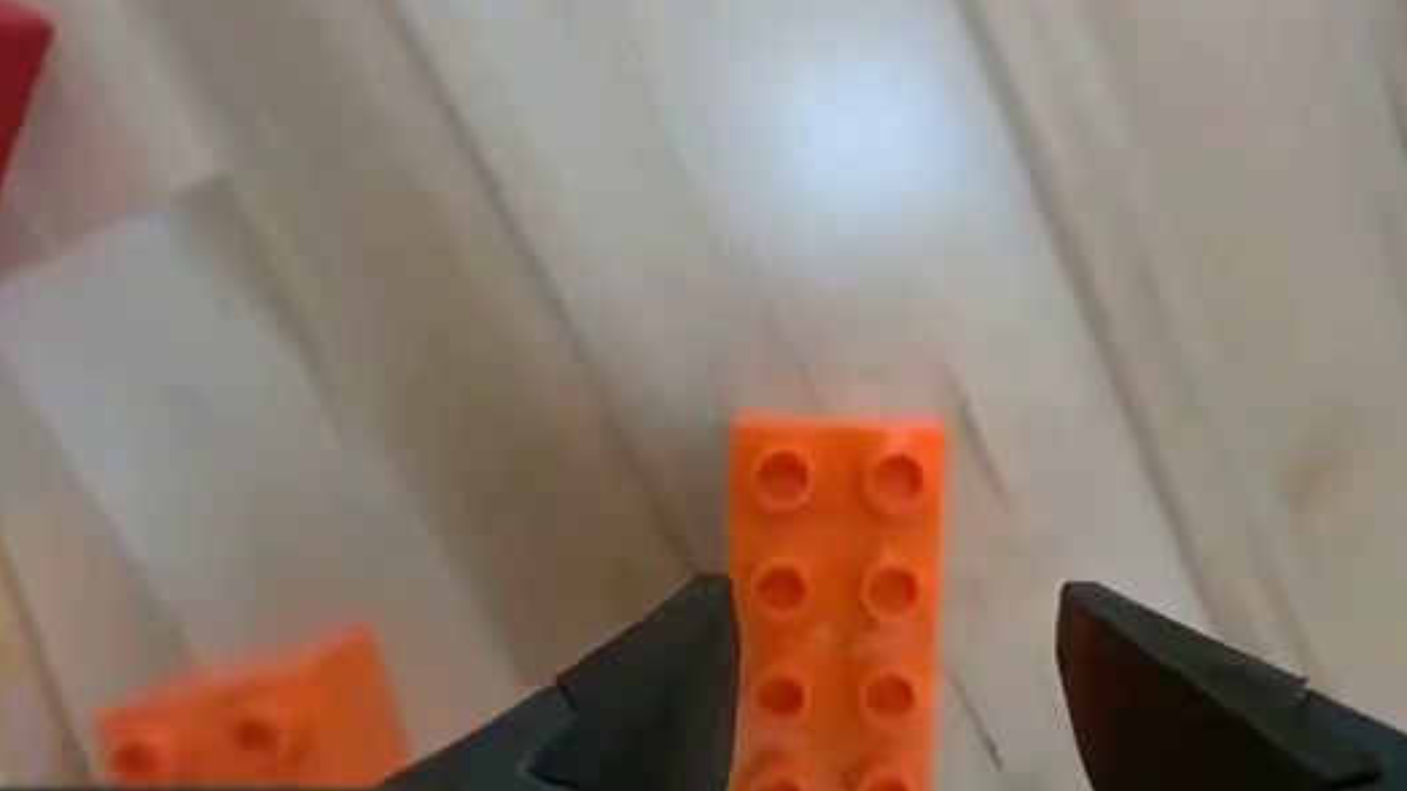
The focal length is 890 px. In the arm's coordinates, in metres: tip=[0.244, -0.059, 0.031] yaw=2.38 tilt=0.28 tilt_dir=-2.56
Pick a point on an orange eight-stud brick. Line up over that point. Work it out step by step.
Orange eight-stud brick: at (835, 622)
Spot straight below the gripper: (903, 594)
Gap right in the image ≈ -0.009 m
Gap up in the image ≈ -0.005 m
Image right, in the arm's axes = (cos(yaw), sin(yaw)) = (cos(2.38), sin(2.38)) = (-0.724, 0.690)
Image up, in the arm's axes = (-sin(yaw), cos(yaw)) = (-0.690, -0.724)
Move = gap right × image right + gap up × image up = -0.009 × (-0.724, 0.690) + (-0.005) × (-0.690, -0.724) = (0.010, -0.003) m
New position = tip + move = (0.244, -0.059) + (0.010, -0.003) = (0.254, -0.062) m
Distance to move = √(0.010² + (-0.003)²) = 0.010 m
Already lined up (within 0.02 m)? 0.010 < 0.02, so yes
